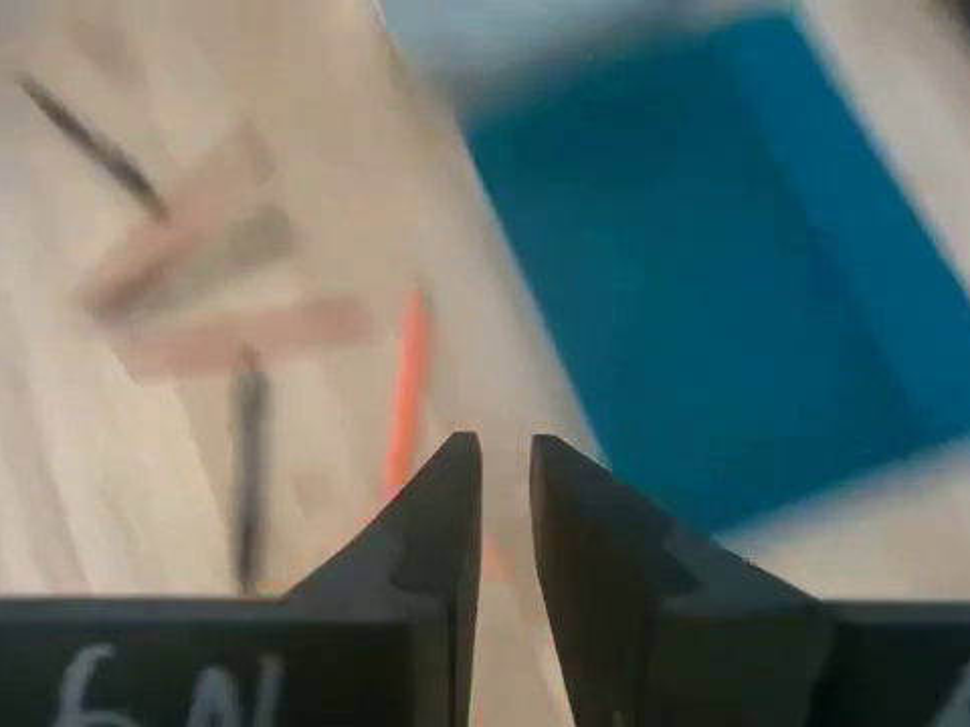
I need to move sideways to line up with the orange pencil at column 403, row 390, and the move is 4 centimetres to the left.
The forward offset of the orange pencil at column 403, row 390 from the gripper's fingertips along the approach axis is 26 centimetres.
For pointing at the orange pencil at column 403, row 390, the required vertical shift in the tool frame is down.
